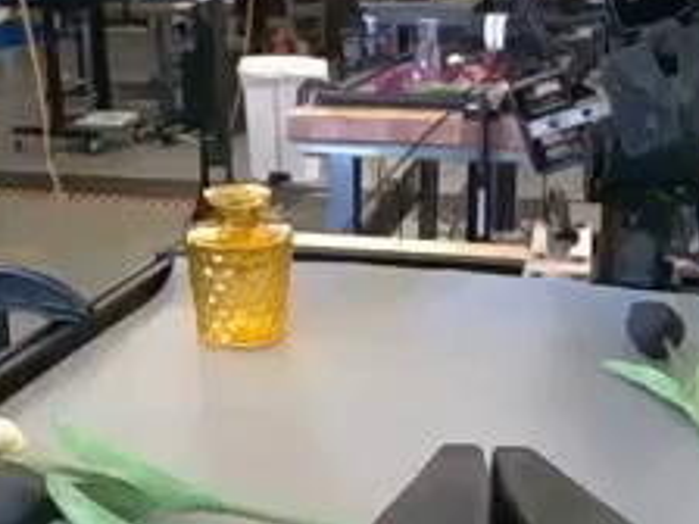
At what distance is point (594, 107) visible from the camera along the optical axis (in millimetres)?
579

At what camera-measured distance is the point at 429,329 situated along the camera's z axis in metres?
0.699

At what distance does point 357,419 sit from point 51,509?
182mm

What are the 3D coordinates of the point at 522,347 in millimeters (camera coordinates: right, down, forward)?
(115, 57, 662)

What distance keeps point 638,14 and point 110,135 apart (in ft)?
17.818

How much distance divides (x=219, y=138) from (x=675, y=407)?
4.307 meters

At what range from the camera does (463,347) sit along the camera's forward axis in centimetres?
66.5

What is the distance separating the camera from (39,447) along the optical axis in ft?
1.770

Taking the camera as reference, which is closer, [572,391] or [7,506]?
[7,506]

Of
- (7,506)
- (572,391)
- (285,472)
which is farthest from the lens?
(572,391)

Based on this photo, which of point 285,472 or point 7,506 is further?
point 285,472

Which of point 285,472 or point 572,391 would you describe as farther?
point 572,391

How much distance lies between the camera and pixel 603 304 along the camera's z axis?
28.92 inches

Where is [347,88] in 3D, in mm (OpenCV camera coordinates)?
(1, -340, 2029)

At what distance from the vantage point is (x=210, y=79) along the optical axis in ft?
15.719

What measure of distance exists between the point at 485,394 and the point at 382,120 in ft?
4.041

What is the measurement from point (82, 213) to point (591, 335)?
13.544 feet

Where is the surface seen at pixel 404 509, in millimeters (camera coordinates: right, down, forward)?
(5, 21, 85)

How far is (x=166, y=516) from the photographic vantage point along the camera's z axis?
469mm

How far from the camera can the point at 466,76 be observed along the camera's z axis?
6.921 ft

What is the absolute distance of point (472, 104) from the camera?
5.955 feet

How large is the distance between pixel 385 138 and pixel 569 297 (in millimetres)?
1065

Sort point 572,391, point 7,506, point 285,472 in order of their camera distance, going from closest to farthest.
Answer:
point 7,506 < point 285,472 < point 572,391
